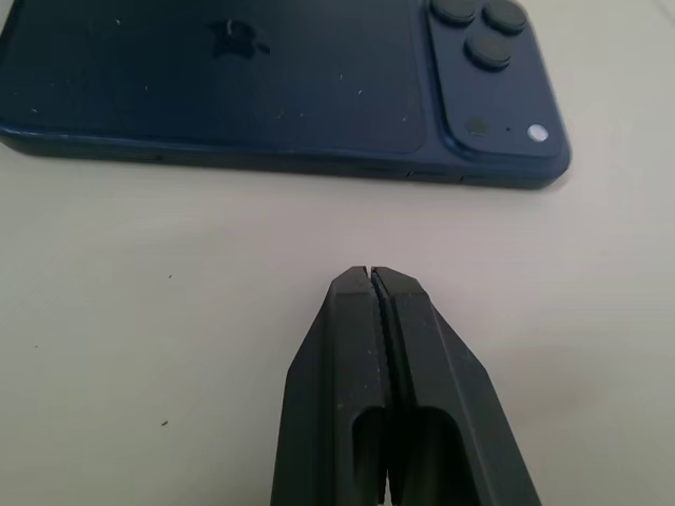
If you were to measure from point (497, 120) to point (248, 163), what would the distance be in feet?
0.260

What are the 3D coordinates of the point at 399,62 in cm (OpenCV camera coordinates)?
(2.2, -6.2, 13.6)

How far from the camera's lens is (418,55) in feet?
0.455

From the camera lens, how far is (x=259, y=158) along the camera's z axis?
113mm

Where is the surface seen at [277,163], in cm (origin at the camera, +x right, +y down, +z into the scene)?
(-1.5, -2.5, 11.6)

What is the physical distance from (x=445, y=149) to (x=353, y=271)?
0.191 ft

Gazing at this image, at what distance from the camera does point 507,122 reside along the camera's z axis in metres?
0.132

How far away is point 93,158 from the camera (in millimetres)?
111

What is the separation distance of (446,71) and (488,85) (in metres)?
0.015

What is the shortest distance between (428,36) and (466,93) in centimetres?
2.7

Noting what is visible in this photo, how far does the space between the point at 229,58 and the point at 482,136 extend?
0.261 feet

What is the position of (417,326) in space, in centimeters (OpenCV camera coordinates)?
(1.4, 1.2, 6.7)

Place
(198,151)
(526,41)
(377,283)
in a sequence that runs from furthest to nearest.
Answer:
(526,41) → (198,151) → (377,283)

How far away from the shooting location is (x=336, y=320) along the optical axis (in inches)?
2.70

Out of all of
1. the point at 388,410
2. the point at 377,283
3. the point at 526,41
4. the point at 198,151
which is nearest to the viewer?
the point at 388,410

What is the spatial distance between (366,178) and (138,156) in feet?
0.209

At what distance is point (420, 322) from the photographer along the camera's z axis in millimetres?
68

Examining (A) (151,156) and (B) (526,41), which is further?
(B) (526,41)

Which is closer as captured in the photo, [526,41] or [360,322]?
[360,322]

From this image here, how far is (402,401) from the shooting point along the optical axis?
2.31 inches

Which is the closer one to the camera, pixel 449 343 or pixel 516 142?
pixel 449 343

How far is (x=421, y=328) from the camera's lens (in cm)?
6.7

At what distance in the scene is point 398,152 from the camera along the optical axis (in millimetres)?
121
